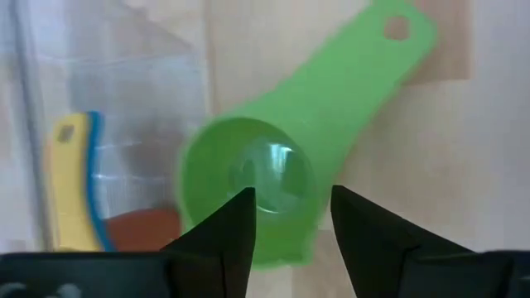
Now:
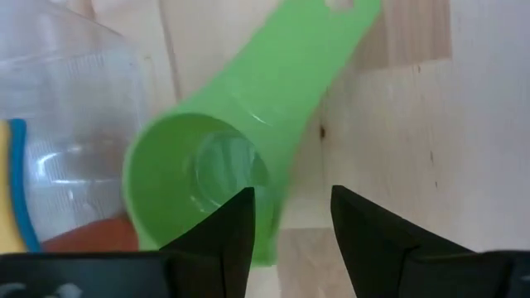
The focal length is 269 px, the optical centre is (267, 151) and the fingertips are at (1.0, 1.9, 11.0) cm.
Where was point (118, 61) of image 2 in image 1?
[182, 68]
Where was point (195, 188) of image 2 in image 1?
[233, 186]
